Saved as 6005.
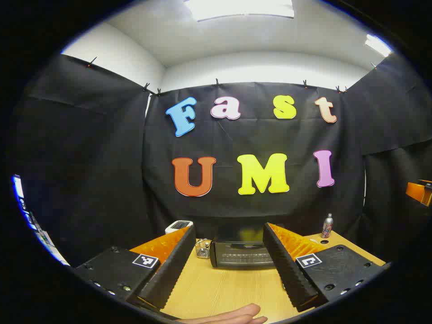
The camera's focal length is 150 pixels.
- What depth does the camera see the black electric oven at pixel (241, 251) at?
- 45.8 centimetres.
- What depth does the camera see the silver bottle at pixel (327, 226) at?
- 54.4 centimetres.
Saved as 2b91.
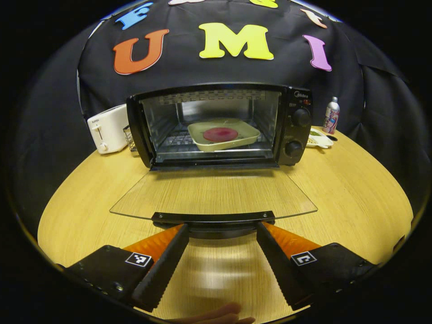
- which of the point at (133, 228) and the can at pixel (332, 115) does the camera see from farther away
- The can at pixel (332, 115).
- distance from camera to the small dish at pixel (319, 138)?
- 38.2 centimetres.
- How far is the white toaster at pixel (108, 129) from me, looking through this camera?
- 35.5 centimetres.
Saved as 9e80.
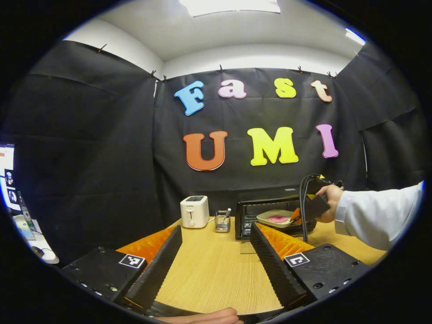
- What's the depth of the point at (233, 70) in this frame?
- 104.9 centimetres.
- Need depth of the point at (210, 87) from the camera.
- 105.0 centimetres.
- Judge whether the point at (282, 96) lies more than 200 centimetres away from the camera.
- Nope.
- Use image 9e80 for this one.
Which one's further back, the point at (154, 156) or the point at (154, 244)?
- The point at (154, 156).
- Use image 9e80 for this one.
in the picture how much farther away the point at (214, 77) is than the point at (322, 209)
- 80.4 centimetres.
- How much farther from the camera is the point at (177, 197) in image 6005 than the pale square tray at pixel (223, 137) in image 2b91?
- 66.5 centimetres.
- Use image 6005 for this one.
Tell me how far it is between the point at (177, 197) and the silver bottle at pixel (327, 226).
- 98.9 centimetres.
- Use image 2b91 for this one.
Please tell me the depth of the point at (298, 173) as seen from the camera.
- 27.5 centimetres.
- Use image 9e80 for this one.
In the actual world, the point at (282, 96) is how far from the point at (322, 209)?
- 104.0 centimetres.
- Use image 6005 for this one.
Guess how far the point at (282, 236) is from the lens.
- 9.9 centimetres.
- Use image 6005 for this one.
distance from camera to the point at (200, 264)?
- 53.0 centimetres.
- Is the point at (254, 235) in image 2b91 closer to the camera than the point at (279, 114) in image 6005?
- Yep.
